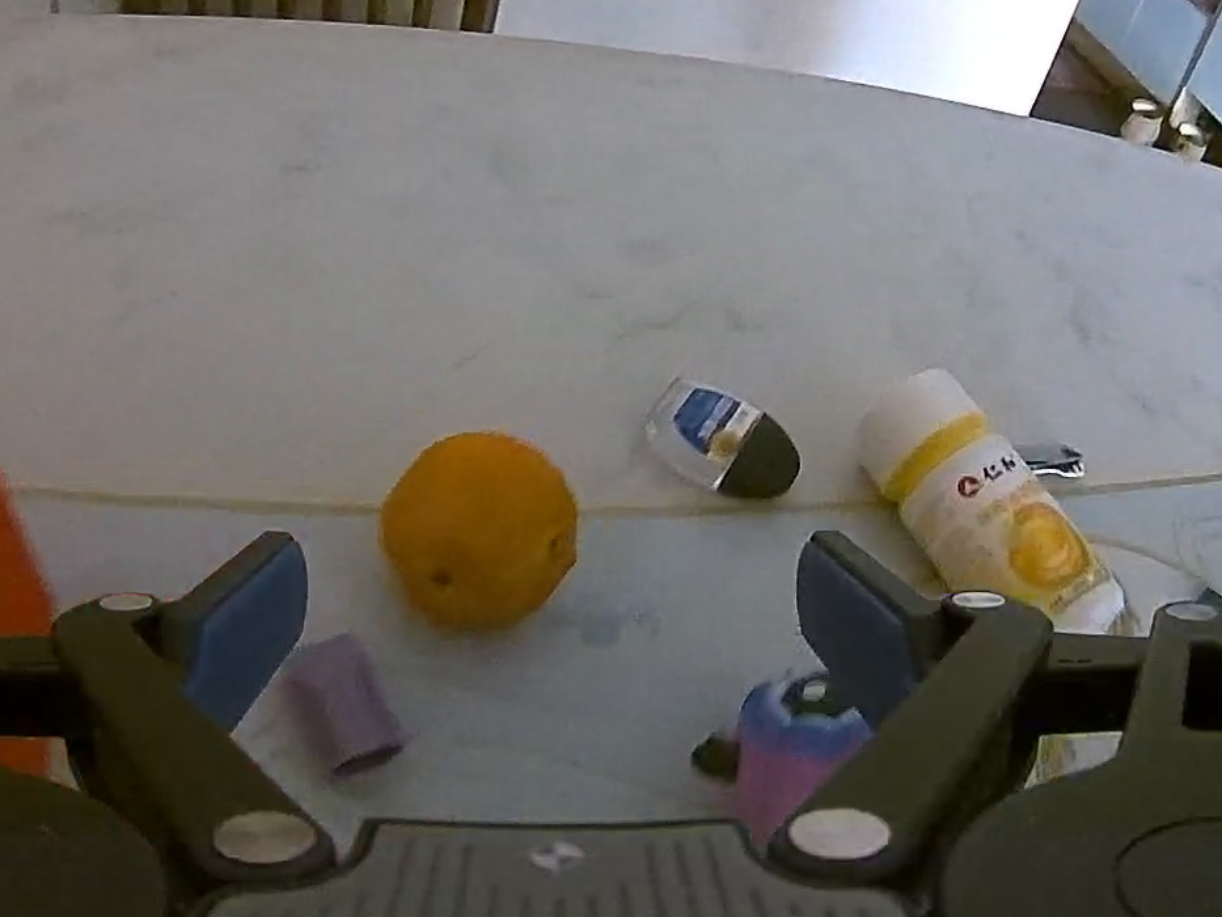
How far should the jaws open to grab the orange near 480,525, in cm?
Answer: 5.1 centimetres.
